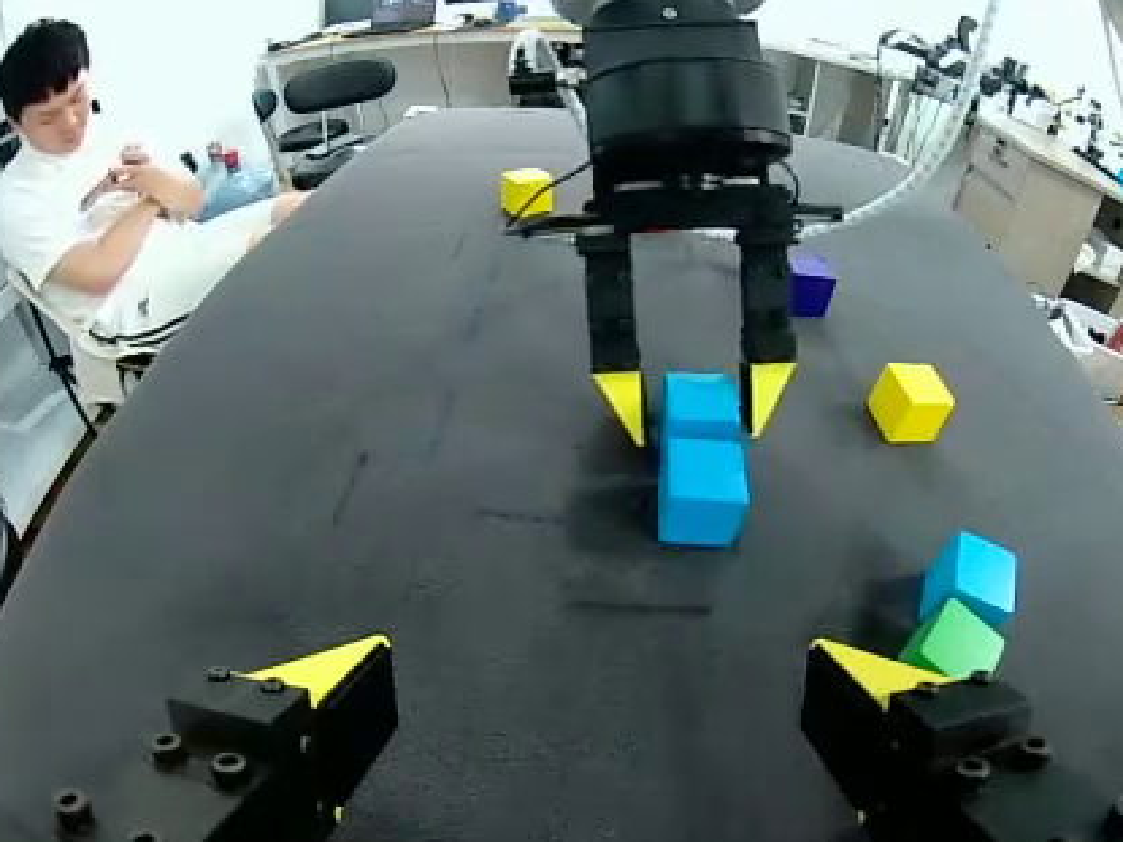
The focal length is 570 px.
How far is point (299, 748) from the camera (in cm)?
6.7
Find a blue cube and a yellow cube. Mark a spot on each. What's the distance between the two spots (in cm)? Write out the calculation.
Blue cube: pixel (699, 496), depth ≈ 20.3 cm
Yellow cube: pixel (910, 402), depth ≈ 24.7 cm
Offset across the image ≈ 12.1 cm
Depth offset = 24.7 - 20.3 = 4.4 cm
Straight-line distance = sqrt(offset across the image^2 + depth offset^2) = sqrt(12.1^2 + 4.4^2) = 12.9 cm
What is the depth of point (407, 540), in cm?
21.6
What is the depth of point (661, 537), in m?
0.22
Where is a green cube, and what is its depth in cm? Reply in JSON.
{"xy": [953, 643], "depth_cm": 16.1}
